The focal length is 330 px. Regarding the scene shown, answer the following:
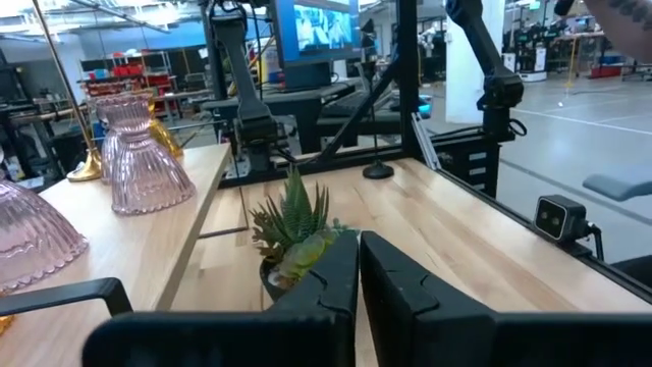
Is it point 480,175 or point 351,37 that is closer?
point 480,175

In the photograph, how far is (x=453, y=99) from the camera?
11.748ft

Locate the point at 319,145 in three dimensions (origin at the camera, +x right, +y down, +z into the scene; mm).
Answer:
(-29, -129, 1032)

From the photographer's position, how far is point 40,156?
10.249 feet

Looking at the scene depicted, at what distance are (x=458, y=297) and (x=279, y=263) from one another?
0.292m

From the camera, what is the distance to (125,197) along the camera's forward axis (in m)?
0.274

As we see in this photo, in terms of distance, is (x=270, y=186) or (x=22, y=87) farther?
(x=22, y=87)

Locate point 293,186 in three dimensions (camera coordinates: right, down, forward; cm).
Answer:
(-3.7, -0.1, 35.0)

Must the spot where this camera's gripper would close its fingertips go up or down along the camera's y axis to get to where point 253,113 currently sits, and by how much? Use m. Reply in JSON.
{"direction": "up", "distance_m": 0.172}

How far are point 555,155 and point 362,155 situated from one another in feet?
7.930

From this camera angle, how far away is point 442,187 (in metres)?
0.619

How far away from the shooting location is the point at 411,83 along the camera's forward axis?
741 mm

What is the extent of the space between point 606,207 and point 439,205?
1846mm

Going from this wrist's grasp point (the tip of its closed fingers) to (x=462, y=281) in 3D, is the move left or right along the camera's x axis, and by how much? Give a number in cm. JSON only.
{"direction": "right", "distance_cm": 14.3}

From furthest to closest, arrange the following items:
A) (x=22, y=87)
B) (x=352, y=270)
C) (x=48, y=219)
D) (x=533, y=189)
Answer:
(x=22, y=87) > (x=533, y=189) > (x=48, y=219) > (x=352, y=270)

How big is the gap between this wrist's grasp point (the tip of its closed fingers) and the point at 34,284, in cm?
19.5

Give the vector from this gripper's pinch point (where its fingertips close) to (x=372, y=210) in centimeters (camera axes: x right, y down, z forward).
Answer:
(6.5, 2.2, 46.0)

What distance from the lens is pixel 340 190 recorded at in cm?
66.6

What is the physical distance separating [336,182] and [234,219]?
22.7cm

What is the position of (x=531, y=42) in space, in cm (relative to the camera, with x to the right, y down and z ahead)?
(270.7, -193.1, 437.0)

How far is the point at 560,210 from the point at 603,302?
115mm

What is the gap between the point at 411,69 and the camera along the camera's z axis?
731mm

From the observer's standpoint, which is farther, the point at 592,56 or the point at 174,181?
the point at 592,56

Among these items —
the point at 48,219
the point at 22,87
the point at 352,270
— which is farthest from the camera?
the point at 22,87

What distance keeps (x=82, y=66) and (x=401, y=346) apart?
4.440 m

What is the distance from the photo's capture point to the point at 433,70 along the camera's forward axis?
4035 millimetres

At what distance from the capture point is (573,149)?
2594 millimetres
